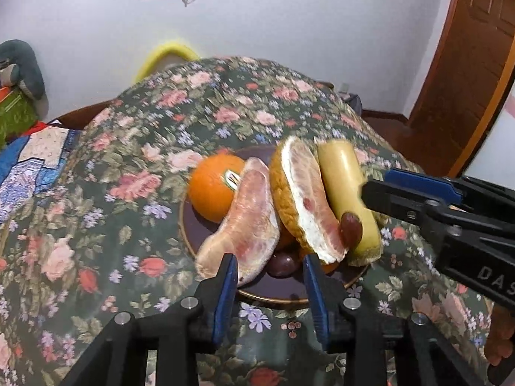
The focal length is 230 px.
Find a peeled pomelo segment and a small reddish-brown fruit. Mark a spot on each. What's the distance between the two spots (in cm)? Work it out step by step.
Peeled pomelo segment: pixel (244, 219), depth ≈ 16.5 cm
Small reddish-brown fruit: pixel (352, 227), depth ≈ 16.3 cm
Offset across the image ≈ 8.0 cm
Depth offset = 16.5 - 16.3 = 0.2 cm
Straight-line distance = √(offset across the image² + depth offset²) = √(8.0² + 0.2²) = 8.0 cm
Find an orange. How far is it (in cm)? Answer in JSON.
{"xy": [212, 189], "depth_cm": 17.6}
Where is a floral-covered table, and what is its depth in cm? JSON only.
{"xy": [85, 222], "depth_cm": 17.2}
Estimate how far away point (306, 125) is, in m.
0.380
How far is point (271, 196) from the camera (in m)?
0.171
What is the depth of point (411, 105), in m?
1.822
